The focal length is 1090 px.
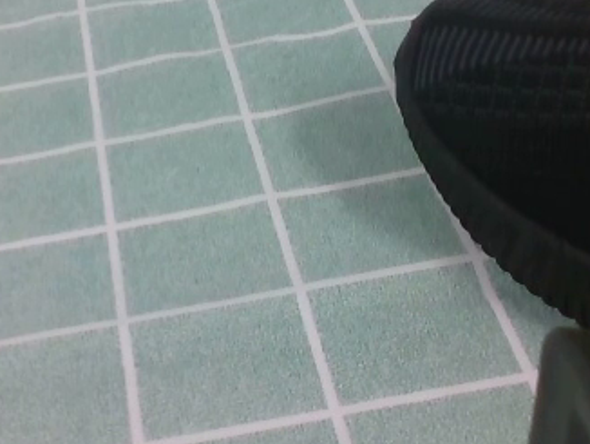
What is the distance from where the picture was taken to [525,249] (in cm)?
27.7

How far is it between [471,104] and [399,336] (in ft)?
0.204

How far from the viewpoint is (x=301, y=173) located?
1.069 feet

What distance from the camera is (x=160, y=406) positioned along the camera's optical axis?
0.266m

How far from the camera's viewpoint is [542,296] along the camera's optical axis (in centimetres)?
27.9

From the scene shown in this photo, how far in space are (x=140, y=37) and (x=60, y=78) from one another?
3.4cm

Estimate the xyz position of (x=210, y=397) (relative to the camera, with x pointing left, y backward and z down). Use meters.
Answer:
(0.021, -0.267, 0.043)

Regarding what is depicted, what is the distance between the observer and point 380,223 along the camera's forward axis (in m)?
0.309

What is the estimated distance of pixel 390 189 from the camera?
12.56 inches

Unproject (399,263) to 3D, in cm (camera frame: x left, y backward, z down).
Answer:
(-2.8, -29.7, 1.1)

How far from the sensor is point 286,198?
0.318 metres

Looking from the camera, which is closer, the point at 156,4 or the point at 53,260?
the point at 53,260

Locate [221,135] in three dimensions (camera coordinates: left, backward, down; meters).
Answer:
(0.023, -0.340, -0.027)

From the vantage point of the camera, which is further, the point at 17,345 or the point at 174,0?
the point at 174,0

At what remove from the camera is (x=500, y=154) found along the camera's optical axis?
27.9 cm

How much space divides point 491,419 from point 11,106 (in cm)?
18.9

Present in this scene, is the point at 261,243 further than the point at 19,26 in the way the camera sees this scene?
No

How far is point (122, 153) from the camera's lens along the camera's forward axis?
336 millimetres

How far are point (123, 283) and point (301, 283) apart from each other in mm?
48

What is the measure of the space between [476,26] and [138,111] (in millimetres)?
116

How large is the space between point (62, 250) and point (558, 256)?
0.438 feet
